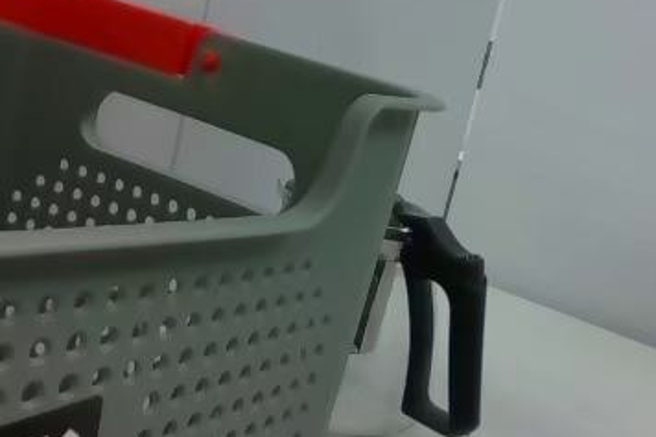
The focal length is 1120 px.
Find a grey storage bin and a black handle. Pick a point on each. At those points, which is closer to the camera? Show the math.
Grey storage bin: pixel (69, 423), depth: about 26.3 cm
Black handle: pixel (432, 253), depth: about 55.8 cm
Comparison: 26.3 < 55.8
Answer: grey storage bin
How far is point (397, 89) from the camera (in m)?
0.395
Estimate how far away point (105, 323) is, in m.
0.264
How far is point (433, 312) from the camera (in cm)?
57.9
